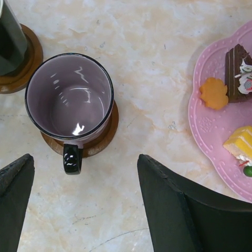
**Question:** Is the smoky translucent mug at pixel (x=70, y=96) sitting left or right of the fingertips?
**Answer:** left

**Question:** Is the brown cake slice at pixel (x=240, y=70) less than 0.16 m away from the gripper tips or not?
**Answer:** no

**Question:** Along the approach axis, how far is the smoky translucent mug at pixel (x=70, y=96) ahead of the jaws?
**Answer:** 0.13 m

